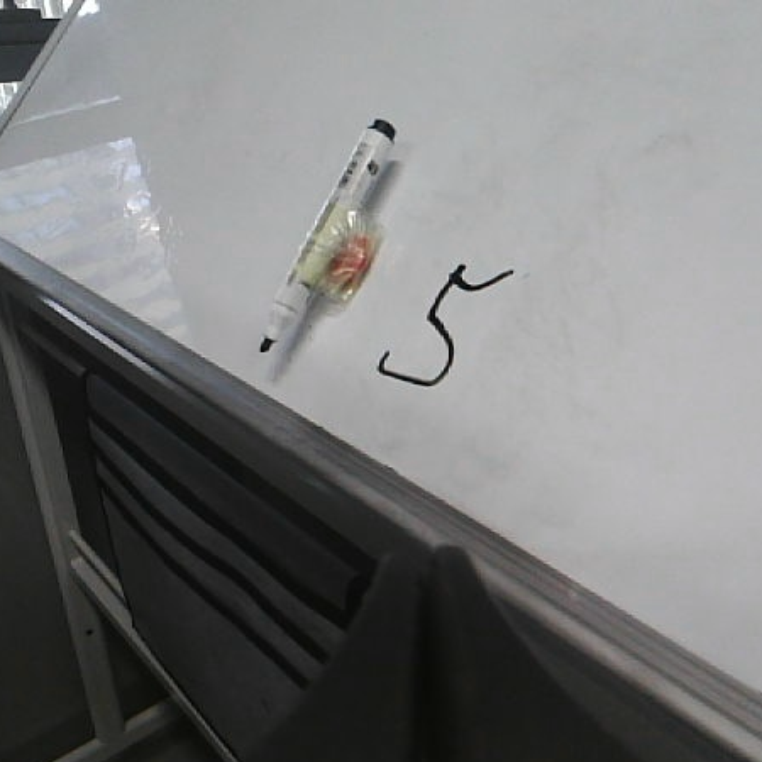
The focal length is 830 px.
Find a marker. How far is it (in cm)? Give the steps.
Position in the image: (363, 170)
Edge pixels: (264, 351), (389, 122)
Apparent span = √((389 − 264)² + (351 − 122)²) = 261 px
Actual span ≈ 13.1 cm
Distance = focal length × actual span / apparent span = 830 × 13.1 / 261 = 41.7 cm
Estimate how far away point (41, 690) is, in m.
1.138
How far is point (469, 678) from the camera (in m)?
0.080
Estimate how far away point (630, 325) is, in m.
0.319
